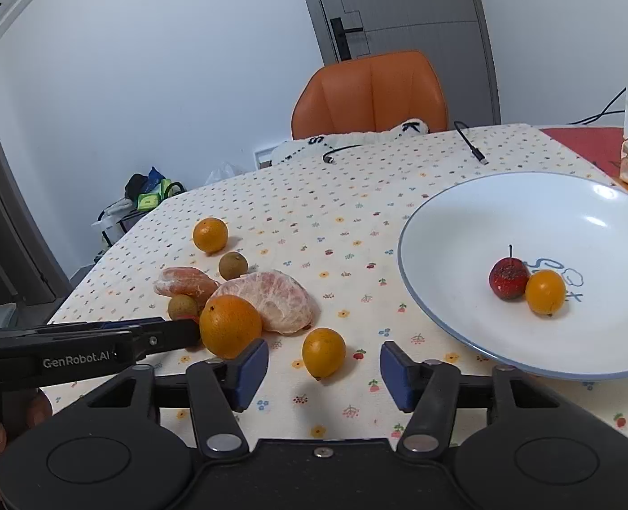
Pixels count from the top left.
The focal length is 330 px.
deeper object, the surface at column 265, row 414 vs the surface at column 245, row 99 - The surface at column 245, row 99.
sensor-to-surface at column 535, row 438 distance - 48 mm.
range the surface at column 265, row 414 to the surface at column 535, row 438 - 147 mm.
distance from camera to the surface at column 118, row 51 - 1459 mm.
